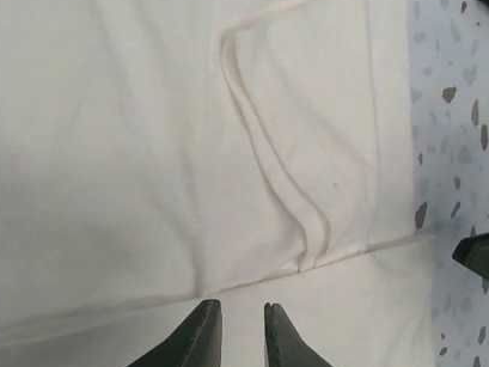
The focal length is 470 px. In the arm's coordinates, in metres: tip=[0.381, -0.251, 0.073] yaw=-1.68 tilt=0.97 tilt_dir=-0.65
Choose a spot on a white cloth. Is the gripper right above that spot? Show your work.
White cloth: pixel (183, 116)
Where the gripper would land: (153, 284)
Gap right in the picture ≈ 0.015 m
Gap up in the picture ≈ 0.073 m
Picture right, in the arm's axes = (cos(yaw), sin(yaw)) = (cos(-1.68), sin(-1.68)) = (-0.109, -0.994)
Picture up, in the arm's axes = (-sin(yaw), cos(yaw)) = (0.994, -0.109)
Move = gap right × picture right + gap up × picture up = 0.015 × (-0.109, -0.994) + 0.073 × (0.994, -0.109) = (0.071, -0.023) m
Goal = tip + move = (0.381, -0.251) + (0.071, -0.023) = (0.452, -0.274) m
Length of the move = √(0.071² + (-0.023)²) = 0.075 m
Lined up (within 0.02 m)? 0.075 ≥ 0.02, so no
